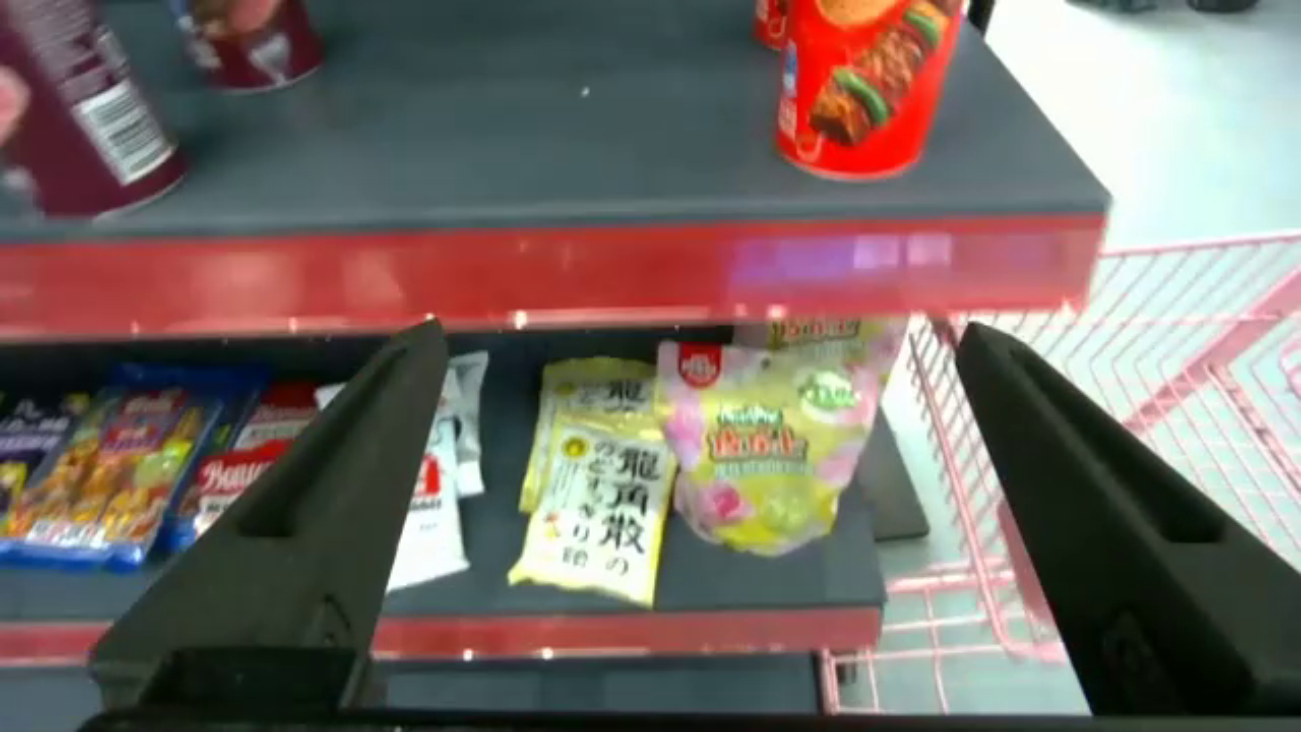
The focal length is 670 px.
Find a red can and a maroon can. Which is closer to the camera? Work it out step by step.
Red can: pixel (869, 47), depth ≈ 24.6 cm
Maroon can: pixel (251, 39), depth ≈ 35.2 cm
Depths: 24.6 < 35.2
Answer: red can
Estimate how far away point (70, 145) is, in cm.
26.5
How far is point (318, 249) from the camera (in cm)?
27.9
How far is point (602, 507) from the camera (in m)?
0.625
